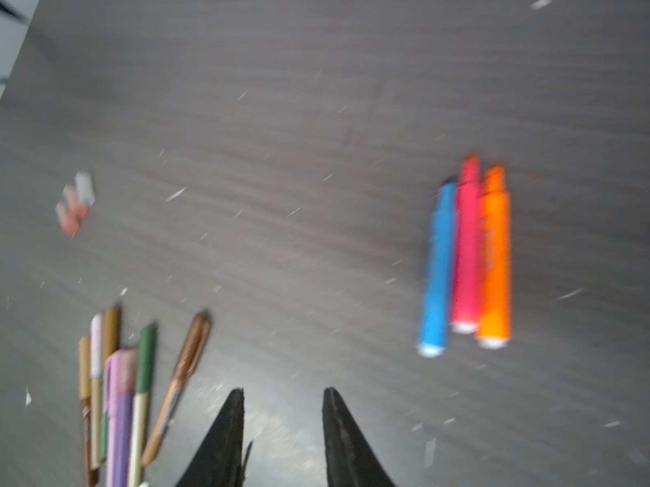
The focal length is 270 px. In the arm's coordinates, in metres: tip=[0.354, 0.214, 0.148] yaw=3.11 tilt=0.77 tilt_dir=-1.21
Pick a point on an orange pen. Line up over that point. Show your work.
Orange pen: pixel (493, 335)
Going straight down, the gripper lands at: (292, 400)
Error right in the image ≈ 0.095 m
Error up in the image ≈ 0.015 m
Image right, in the arm's axes = (cos(yaw), sin(yaw)) = (cos(3.11), sin(3.11)) = (-1.000, 0.032)
Image up, in the arm's axes = (-sin(yaw), cos(yaw)) = (-0.032, -1.000)
Move = error right × image right + error up × image up = 0.095 × (-1.000, 0.032) + 0.015 × (-0.032, -1.000) = (-0.095, -0.012) m
New position = tip + move = (0.354, 0.214) + (-0.095, -0.012) = (0.259, 0.202) m
Distance to move = √((-0.095)² + (-0.012)²) = 0.096 m
Lined up already (within 0.02 m)? 0.096 ≥ 0.02, so no
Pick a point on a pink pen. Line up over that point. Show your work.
Pink pen: pixel (466, 293)
Going straight down, the gripper lands at: (292, 400)
Error right in the image ≈ 0.082 m
Error up in the image ≈ 0.041 m
Image right, in the arm's axes = (cos(yaw), sin(yaw)) = (cos(3.11), sin(3.11)) = (-1.000, 0.032)
Image up, in the arm's axes = (-sin(yaw), cos(yaw)) = (-0.032, -1.000)
Move = error right × image right + error up × image up = 0.082 × (-1.000, 0.032) + 0.041 × (-0.032, -1.000) = (-0.083, -0.038) m
New position = tip + move = (0.354, 0.214) + (-0.083, -0.038) = (0.271, 0.176) m
Distance to move = √((-0.083)² + (-0.038)²) = 0.091 m
Lined up already (within 0.02 m)? 0.091 ≥ 0.02, so no
